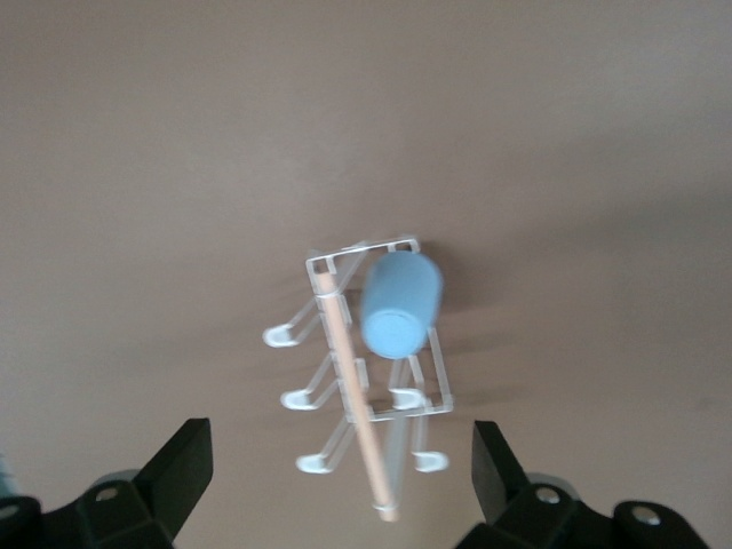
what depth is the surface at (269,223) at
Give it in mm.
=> about 545 mm
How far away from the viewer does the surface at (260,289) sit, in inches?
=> about 22.5 in
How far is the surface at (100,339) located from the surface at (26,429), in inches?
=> about 8.9 in
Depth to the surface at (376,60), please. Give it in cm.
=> about 47.6 cm
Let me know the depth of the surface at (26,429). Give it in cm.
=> about 69.3 cm
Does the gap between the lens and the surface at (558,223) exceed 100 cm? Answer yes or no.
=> no
